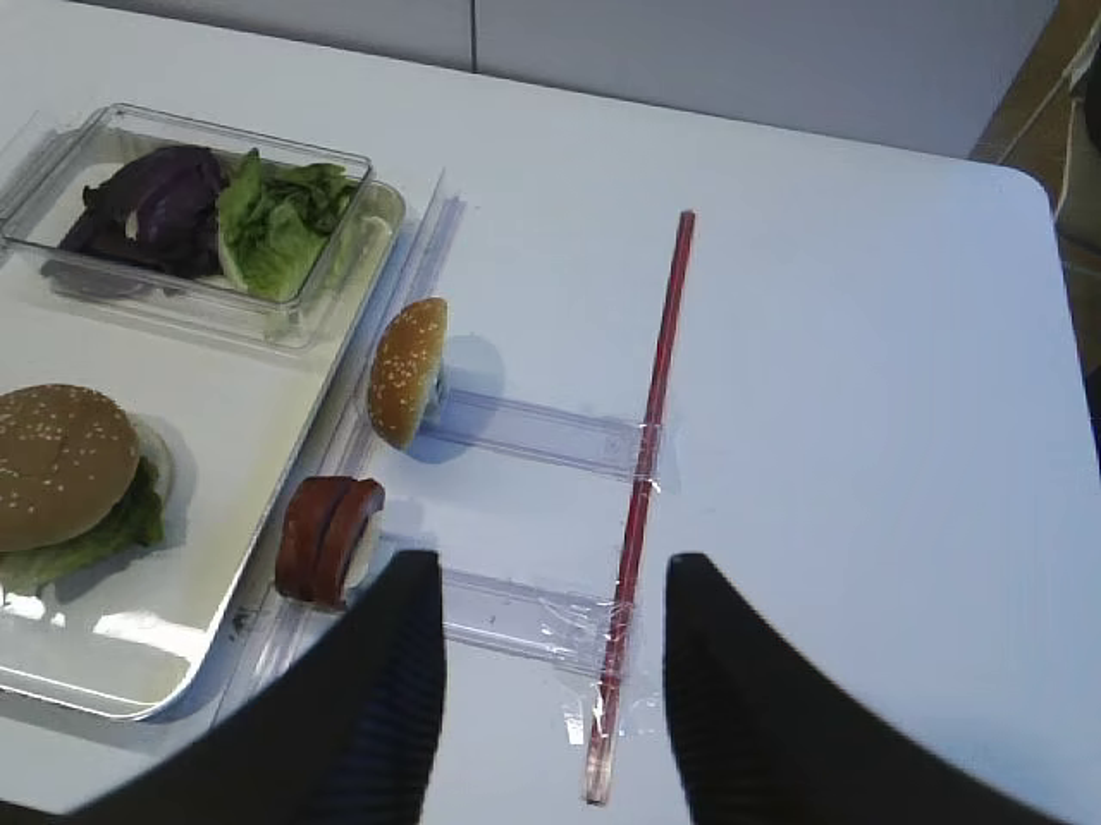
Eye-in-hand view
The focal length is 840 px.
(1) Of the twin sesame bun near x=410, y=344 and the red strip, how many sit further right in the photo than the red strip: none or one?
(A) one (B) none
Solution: (B)
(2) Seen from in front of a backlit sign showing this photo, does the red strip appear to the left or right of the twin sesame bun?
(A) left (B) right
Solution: (B)
